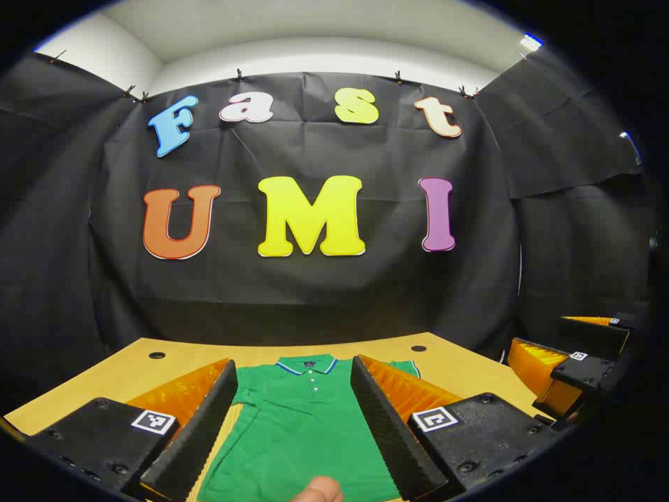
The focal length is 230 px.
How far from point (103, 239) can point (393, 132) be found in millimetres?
1179

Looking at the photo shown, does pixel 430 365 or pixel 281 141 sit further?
pixel 281 141

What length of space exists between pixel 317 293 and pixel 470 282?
0.583 m

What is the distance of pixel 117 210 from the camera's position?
49.0 centimetres

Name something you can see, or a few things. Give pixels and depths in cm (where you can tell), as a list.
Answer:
- green shirt (303, 435)
- table (127, 372): 27.0 cm

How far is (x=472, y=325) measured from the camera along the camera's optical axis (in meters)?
0.767

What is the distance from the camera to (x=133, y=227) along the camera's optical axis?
536 millimetres

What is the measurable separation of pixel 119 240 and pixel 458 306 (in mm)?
1272

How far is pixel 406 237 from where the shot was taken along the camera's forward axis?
0.766 m

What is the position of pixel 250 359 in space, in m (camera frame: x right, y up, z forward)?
(-0.213, -0.331, 0.506)

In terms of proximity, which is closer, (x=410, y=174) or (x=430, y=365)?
(x=430, y=365)

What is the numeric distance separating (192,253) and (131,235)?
26.4cm

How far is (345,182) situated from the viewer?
71.9 centimetres

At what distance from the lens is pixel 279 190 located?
66.6 cm

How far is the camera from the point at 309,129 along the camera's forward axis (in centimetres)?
68.2

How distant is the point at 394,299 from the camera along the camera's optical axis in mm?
767

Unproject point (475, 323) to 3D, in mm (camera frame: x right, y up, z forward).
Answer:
(603, -327, 765)
